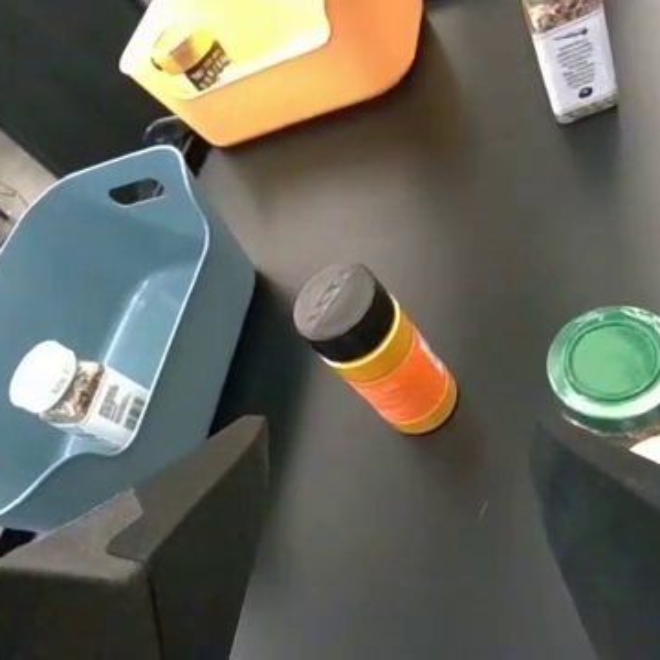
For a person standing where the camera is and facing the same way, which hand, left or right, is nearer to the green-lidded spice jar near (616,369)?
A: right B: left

A

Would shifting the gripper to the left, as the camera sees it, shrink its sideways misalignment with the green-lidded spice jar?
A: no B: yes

A

